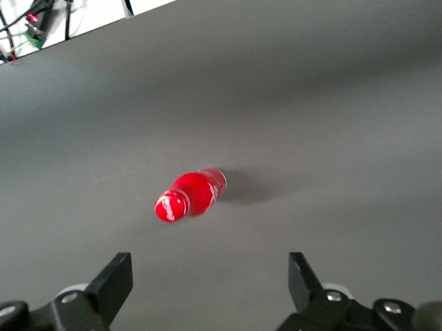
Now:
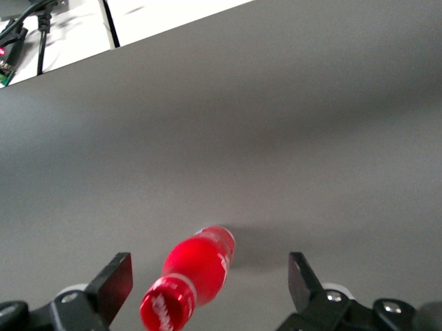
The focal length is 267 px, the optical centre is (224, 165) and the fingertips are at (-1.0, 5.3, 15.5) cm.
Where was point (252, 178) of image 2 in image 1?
[242, 132]
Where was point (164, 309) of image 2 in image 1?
[169, 206]
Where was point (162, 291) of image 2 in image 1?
[168, 196]
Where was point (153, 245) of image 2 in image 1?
[163, 181]
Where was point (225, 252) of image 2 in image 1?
[214, 183]
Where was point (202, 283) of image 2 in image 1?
[195, 200]
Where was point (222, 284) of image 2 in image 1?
[209, 203]
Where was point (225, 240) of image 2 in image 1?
[216, 177]
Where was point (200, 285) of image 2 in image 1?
[193, 200]
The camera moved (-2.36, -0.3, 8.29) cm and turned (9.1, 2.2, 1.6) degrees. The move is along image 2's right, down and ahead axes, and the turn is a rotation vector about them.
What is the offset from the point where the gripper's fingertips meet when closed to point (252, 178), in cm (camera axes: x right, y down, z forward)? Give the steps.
Match in image 1: (242, 132)
Lens distortion: small
With the camera's turn undone = (242, 132) rotated by (-9.1, -2.2, -1.6) degrees = (231, 174)
Shift in x = 231 - 252 = -21 px
Pixels from centre = 231 - 224 = 7 px
Depth = (focal length · move right - pixels from centre · move ahead) / shift = (267 · (-2.36) - 7 · 8.29) / (-21) = (-630.12 - 58.03) / (-21) = -688.15 / (-21) = 32.8 cm
Right of the camera = (x - centre x) · depth / focal length = (252 - 224) · 32.8 / 267 = 3.4 cm
Down from the camera = (y - centre y) · depth / focal length = (178 - 165) · 32.8 / 267 = 1.6 cm
Offset = (right, down, depth) - fingertips = (3.4, 1.6, 32.8) - (-1.0, 5.3, 15.5) = (4.4, -3.7, 17.3) cm
Between the fingers? no
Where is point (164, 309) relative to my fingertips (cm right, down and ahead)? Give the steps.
Match in image 1: (169, 206)
Lens distortion: small
With the camera's turn undone = (169, 206) rotated by (-9.1, -2.2, -1.6) degrees = (158, 253)
Shift in y = 253 - 309 = -56 px
Pixels from centre = 253 - 165 = 88 px
Depth = (focal length · move down - pixels from centre · move ahead) / shift = (267 · (-0.3) - 88 · 8.29) / (-56) = (-80.1 - 729.52) / (-56) = -809.62 / (-56) = 14.5 cm
Right of the camera = (x - centre x) · depth / focal length = (164 - 224) · 14.5 / 267 = -3.3 cm
Down from the camera = (y - centre y) · depth / focal length = (309 - 165) · 14.5 / 267 = 7.8 cm
Offset = (right, down, depth) - fingertips = (-3.3, 7.8, 14.5) - (-1.0, 5.3, 15.5) = (-2.3, 2.5, -1.0) cm
Between the fingers? no
